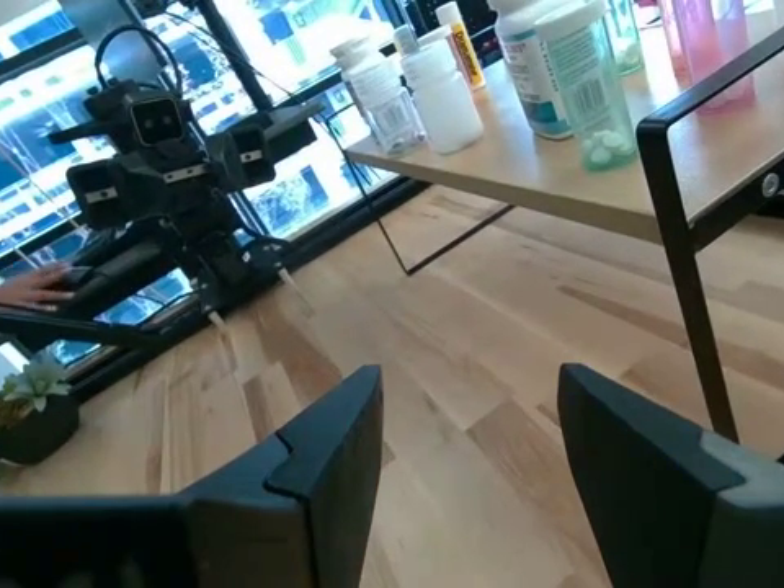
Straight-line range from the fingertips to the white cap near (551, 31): 19.6 cm.
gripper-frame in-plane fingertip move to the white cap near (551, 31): 4.5 cm right, then 8.4 cm up.
